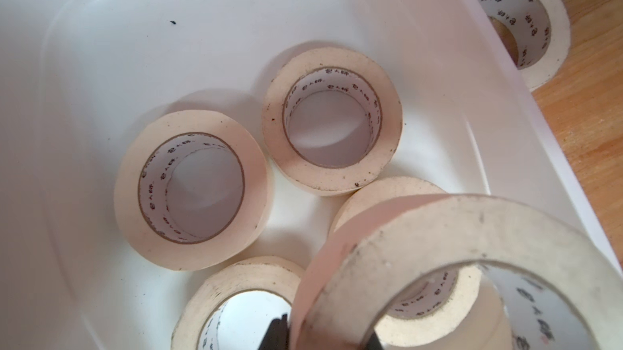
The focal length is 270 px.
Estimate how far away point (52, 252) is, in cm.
18.0
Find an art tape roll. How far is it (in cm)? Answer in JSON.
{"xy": [195, 245], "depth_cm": 19.6}
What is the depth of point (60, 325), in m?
0.16
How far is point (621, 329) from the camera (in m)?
0.07
